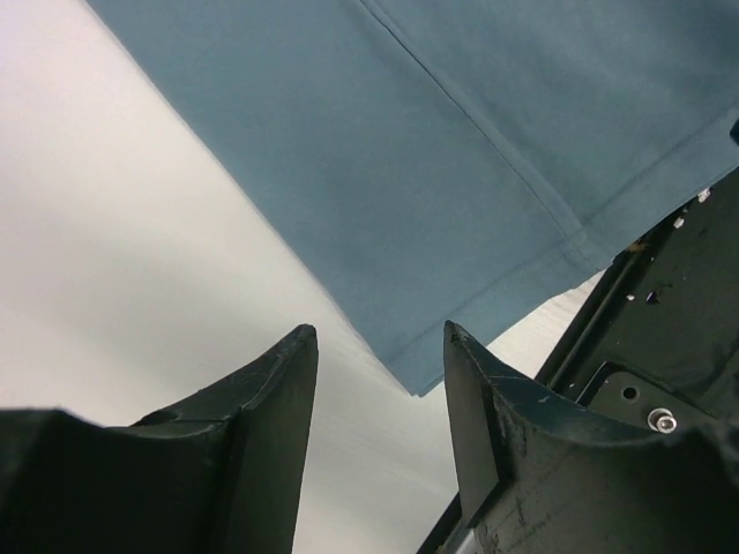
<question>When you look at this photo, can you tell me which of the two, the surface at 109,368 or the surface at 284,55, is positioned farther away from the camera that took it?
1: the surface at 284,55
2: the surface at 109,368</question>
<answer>2</answer>
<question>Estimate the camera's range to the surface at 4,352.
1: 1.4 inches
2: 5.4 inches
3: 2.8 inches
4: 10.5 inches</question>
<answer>4</answer>
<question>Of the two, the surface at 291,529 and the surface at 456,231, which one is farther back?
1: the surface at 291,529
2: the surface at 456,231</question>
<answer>2</answer>
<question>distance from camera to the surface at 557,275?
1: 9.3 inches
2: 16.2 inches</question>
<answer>1</answer>
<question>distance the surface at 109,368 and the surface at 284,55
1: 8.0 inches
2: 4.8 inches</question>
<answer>1</answer>
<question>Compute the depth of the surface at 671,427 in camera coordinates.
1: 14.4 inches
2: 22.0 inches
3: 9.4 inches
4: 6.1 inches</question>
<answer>3</answer>
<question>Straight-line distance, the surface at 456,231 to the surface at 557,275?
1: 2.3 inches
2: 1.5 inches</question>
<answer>1</answer>
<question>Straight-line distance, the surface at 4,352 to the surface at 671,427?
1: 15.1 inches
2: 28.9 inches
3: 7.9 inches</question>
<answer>1</answer>
